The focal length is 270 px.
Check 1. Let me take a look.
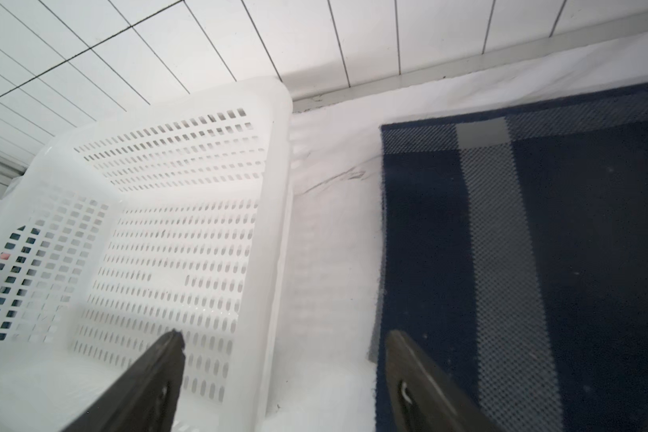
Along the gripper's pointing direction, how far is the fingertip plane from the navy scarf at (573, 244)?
6.5 cm

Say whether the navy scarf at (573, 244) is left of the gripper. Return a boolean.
false

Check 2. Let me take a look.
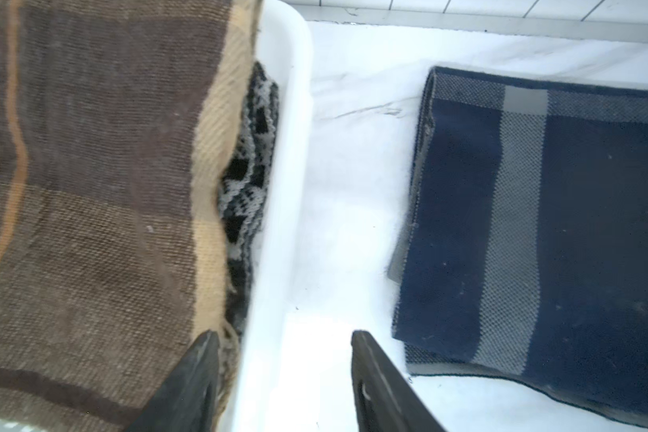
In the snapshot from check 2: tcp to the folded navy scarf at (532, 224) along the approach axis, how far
10.7 cm

